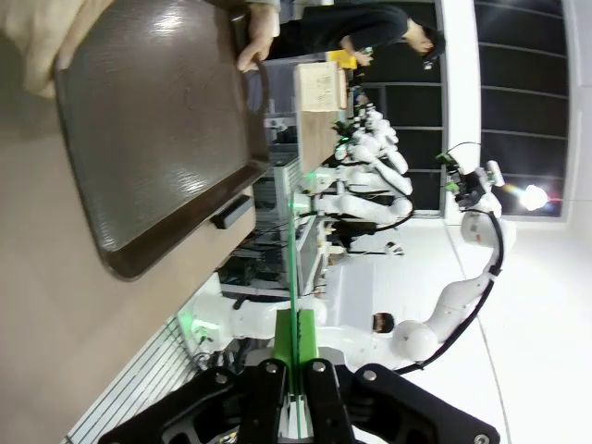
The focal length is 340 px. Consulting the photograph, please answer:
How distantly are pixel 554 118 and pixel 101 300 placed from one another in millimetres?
6384

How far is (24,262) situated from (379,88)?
5796 mm

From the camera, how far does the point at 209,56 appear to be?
0.432 meters

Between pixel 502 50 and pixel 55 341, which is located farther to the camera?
pixel 502 50

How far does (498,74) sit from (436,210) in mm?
2700

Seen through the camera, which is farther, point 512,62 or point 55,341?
point 512,62

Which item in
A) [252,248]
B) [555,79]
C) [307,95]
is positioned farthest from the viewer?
[555,79]

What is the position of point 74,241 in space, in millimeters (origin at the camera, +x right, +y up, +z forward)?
(-331, -23, 421)

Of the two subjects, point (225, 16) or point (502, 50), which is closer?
point (225, 16)

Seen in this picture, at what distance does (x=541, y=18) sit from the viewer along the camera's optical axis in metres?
3.696

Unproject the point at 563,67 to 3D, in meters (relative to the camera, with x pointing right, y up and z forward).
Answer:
(4.559, 2.704, 3.880)

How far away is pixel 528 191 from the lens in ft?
11.105

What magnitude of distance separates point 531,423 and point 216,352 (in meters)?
2.457

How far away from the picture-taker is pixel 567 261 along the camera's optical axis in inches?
139.14

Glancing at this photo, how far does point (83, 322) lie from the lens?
433 millimetres

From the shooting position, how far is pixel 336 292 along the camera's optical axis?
7.845ft

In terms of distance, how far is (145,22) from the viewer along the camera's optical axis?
0.977ft

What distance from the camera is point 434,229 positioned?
533.3cm

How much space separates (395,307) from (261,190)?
217.4 centimetres

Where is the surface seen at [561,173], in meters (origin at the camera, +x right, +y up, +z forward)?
(4.681, 0.938, 4.537)

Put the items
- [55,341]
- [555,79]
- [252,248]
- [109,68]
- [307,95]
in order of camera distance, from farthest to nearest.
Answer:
[555,79] > [252,248] > [307,95] > [55,341] > [109,68]

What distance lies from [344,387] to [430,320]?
89.4 centimetres

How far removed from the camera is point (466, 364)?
8.266ft
